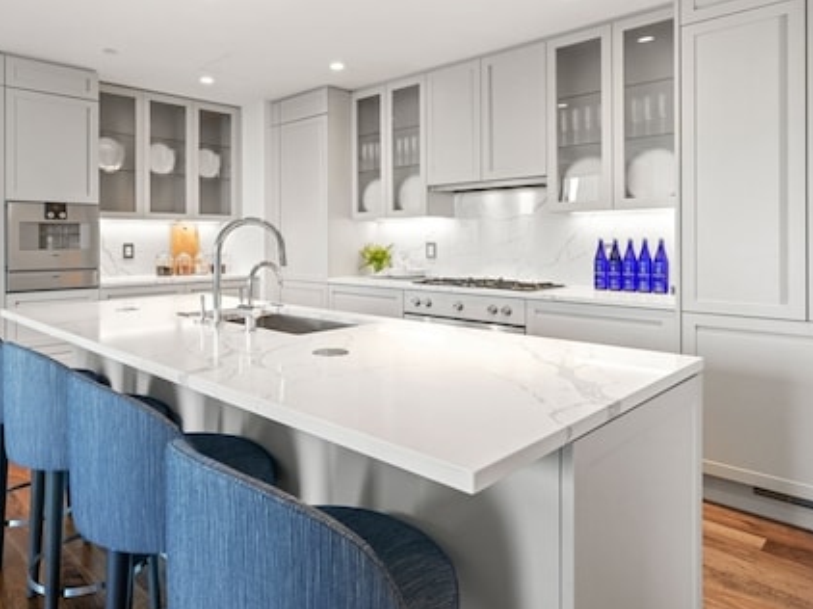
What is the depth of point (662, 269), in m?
3.221
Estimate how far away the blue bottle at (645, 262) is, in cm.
329.7
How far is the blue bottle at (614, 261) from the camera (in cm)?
341.2
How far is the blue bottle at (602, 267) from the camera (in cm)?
346.7
